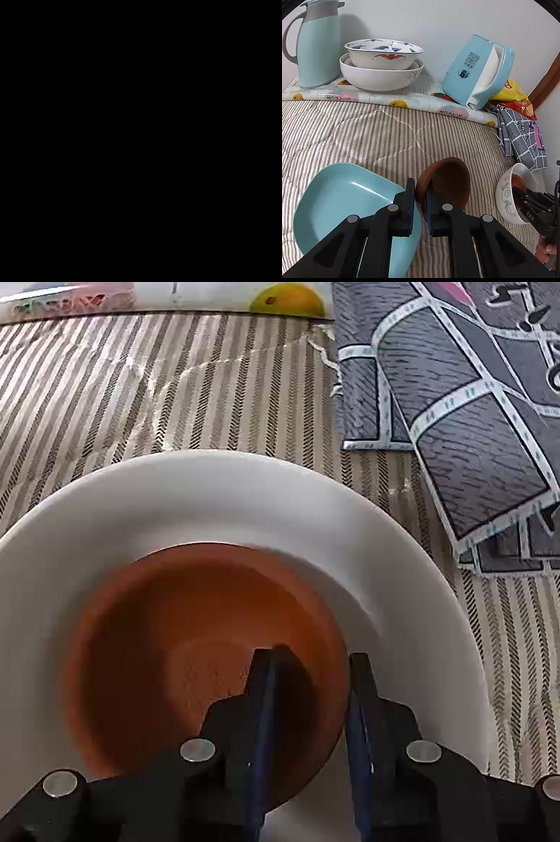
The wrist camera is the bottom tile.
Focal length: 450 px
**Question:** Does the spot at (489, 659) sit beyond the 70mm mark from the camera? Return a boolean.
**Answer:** true

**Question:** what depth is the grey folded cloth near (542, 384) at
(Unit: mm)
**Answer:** 162mm

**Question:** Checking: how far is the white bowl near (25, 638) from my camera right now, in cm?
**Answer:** 9.5cm

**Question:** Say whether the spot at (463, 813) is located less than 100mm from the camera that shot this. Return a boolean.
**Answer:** true

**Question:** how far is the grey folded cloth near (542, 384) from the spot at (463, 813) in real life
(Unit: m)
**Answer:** 0.180m

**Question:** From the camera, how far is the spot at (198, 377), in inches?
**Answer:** 7.7in

